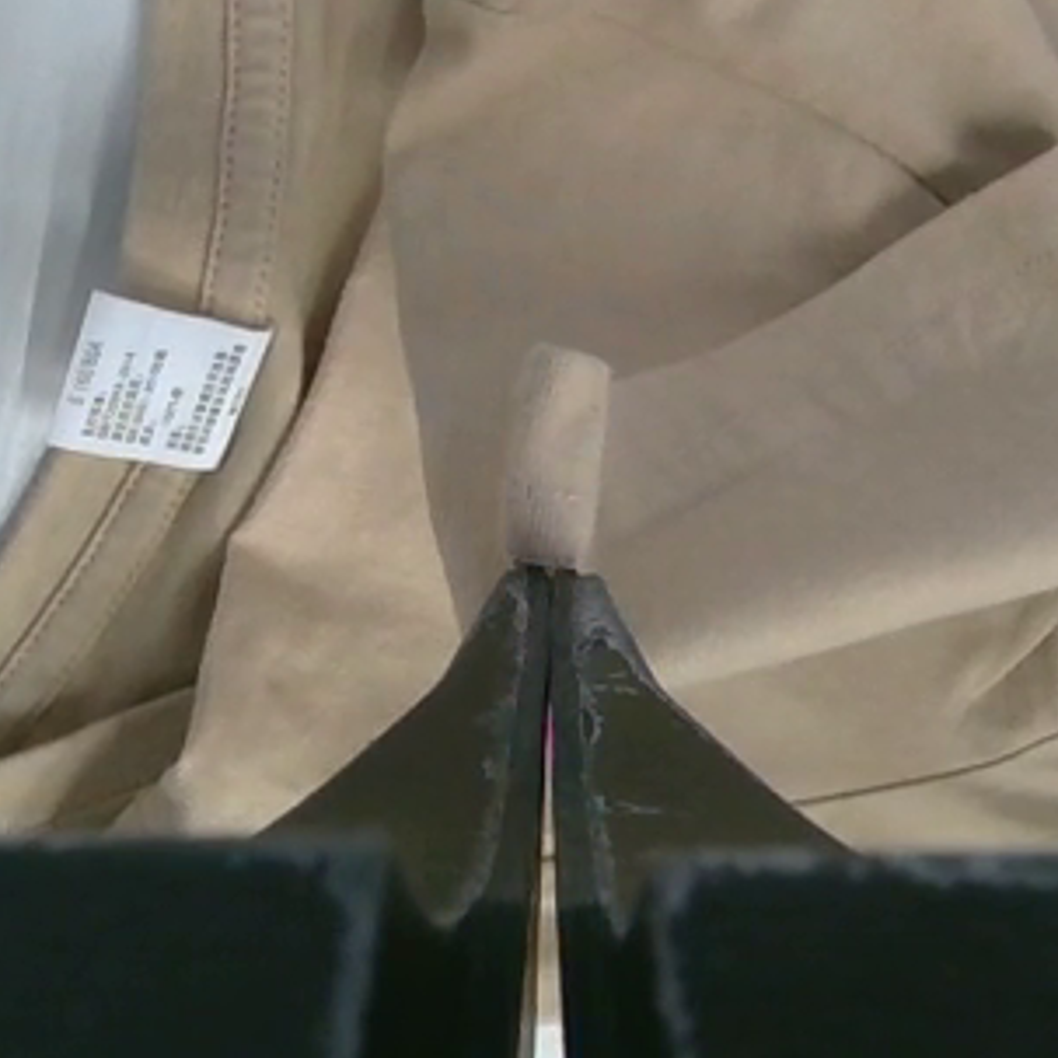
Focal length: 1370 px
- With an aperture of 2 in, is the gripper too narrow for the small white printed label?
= No.
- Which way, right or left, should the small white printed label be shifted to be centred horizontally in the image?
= right
